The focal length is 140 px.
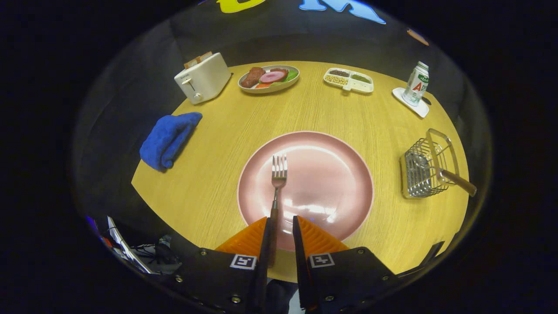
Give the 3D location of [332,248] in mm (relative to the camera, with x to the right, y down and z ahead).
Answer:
(36, 75, 78)

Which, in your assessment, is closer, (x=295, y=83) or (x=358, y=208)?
(x=358, y=208)

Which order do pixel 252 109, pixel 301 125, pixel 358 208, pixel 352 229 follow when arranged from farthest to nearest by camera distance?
pixel 252 109
pixel 301 125
pixel 358 208
pixel 352 229

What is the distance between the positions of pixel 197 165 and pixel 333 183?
276mm

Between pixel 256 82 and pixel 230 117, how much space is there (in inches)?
6.63

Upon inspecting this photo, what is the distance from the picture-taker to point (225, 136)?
0.977 feet

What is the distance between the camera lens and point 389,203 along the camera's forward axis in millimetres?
173

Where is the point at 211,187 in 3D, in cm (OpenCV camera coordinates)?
(-13.7, 6.1, 24.1)

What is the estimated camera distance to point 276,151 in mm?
241

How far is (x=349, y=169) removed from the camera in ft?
0.70

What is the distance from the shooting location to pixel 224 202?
8.79 inches

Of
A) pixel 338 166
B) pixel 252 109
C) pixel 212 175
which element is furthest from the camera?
pixel 252 109

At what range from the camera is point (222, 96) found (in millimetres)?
390

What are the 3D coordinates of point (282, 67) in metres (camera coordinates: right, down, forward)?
(-0.003, -0.386, 0.409)

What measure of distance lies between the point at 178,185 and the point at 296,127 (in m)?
0.31

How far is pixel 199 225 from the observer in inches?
8.04

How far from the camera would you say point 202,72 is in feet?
0.90

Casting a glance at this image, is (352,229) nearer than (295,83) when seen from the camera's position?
Yes

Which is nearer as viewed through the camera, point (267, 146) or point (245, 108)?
point (267, 146)

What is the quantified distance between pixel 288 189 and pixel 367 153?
6.51 inches

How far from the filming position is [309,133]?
0.23 metres

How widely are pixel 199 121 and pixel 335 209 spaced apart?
41.7 cm

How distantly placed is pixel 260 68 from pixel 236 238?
1.816 feet
